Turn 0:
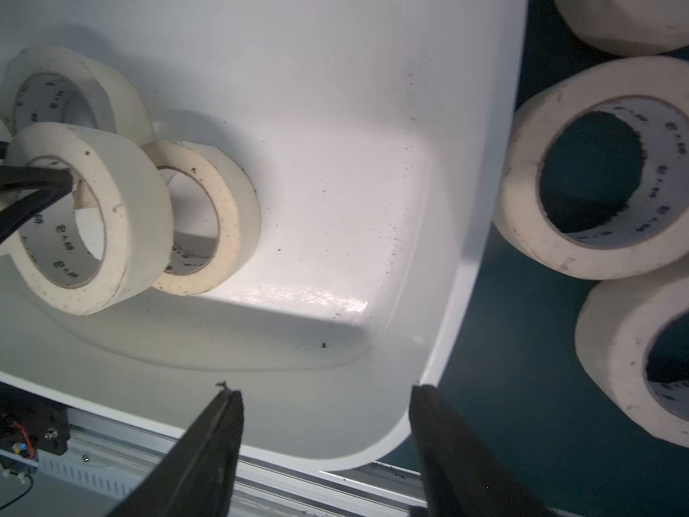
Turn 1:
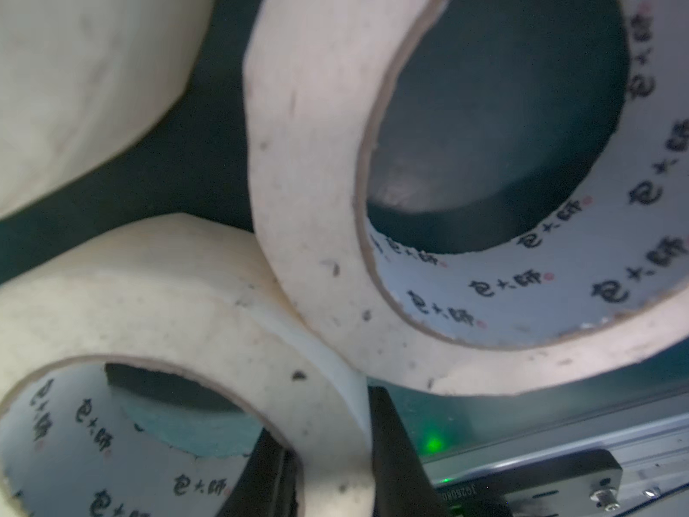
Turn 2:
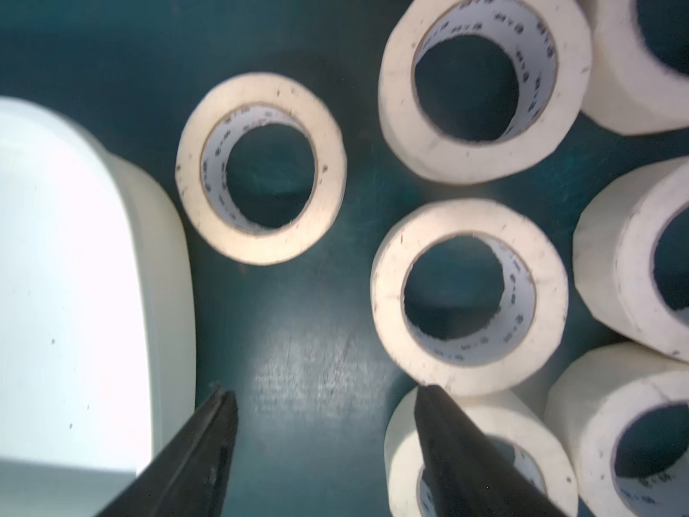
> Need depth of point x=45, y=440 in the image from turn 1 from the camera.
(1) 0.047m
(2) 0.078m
(2)
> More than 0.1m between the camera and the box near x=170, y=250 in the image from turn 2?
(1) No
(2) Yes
(2)
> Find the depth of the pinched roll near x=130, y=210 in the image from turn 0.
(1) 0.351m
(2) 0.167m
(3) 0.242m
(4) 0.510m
(2)
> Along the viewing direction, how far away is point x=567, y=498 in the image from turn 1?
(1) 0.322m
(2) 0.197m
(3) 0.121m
(2)
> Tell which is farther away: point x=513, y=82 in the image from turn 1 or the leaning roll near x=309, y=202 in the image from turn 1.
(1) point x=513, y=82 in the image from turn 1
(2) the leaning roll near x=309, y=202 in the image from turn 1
(1)
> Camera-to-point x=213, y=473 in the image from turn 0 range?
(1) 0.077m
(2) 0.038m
(1)
